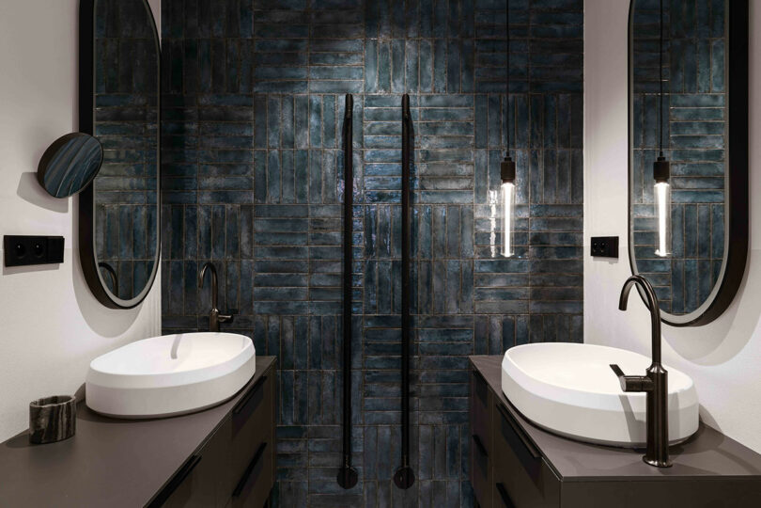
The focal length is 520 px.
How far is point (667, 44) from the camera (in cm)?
128.0
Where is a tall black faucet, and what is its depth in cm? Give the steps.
Location: (650, 379)
Opposite edges: (639, 276), (660, 466)
Size in pixels = √((660 - 639)² + (466 - 276)²) = 191 px
Actual size ≈ 35.3 cm
Distance = focal length · actual size / size in pixels = 520 · 35.3 / 191 = 96.1 cm
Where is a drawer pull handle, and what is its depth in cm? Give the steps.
Location: (520, 443)
Opposite edges: (497, 404), (537, 476)
Size in pixels = √((537 - 497)² + (476 - 404)²) = 82 px
Actual size ≈ 18.1 cm
Distance = focal length · actual size / size in pixels = 520 · 18.1 / 82 = 114.8 cm
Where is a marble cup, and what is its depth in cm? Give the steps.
Location: (53, 419)
Opposite edges: (29, 438), (75, 399)
Size in pixels = √((75 - 29)² + (438 - 399)²) = 60 px
Actual size ≈ 11.9 cm
Distance = focal length · actual size / size in pixels = 520 · 11.9 / 60 = 103.1 cm
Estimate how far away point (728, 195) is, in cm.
107.6
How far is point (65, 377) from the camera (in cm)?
122.7
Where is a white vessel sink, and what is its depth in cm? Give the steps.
Location: (592, 393)
Opposite edges: (502, 373), (697, 418)
Size in pixels = √((697 - 502)² + (418 - 373)²) = 200 px
Actual size ≈ 41.9 cm
Distance = focal length · actual size / size in pixels = 520 · 41.9 / 200 = 108.9 cm
